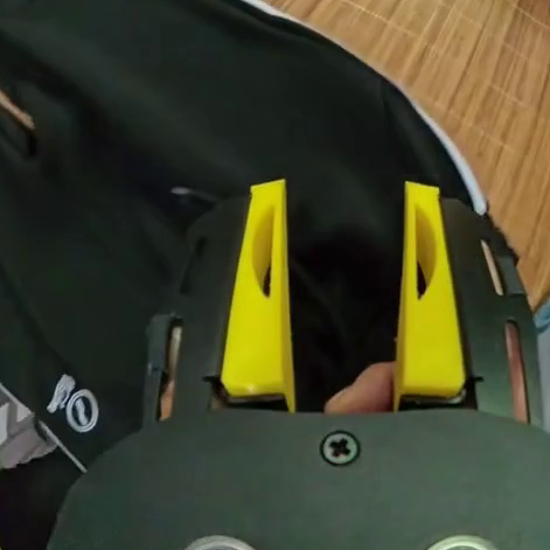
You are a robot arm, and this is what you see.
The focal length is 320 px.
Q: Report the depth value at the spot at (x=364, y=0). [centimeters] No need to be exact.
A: 24 cm
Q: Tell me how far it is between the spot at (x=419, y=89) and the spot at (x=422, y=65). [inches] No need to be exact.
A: 1 in
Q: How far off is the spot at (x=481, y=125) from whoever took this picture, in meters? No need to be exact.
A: 0.25 m
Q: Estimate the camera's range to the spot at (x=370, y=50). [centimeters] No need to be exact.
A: 25 cm
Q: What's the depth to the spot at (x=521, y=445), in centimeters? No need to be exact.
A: 4 cm
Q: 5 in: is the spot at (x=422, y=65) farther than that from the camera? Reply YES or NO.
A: YES
